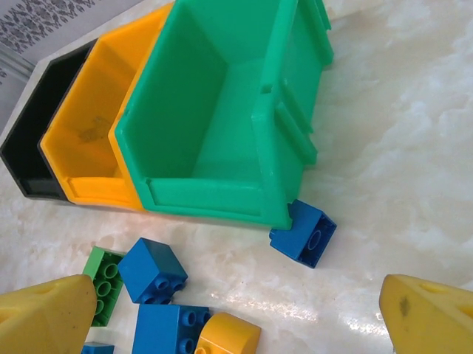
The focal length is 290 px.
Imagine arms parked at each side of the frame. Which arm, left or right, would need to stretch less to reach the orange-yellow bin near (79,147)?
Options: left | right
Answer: left
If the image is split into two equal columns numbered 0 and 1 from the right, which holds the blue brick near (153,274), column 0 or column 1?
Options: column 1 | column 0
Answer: column 1
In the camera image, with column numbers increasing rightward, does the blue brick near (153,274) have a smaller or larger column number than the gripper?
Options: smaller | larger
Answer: smaller
